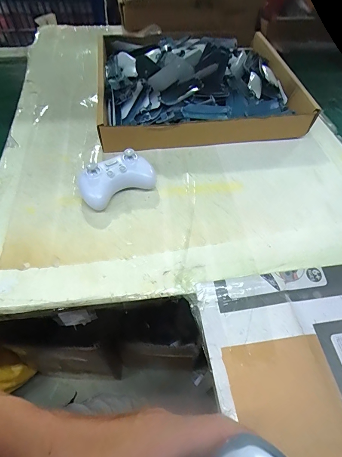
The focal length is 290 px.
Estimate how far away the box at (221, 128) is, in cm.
59.4
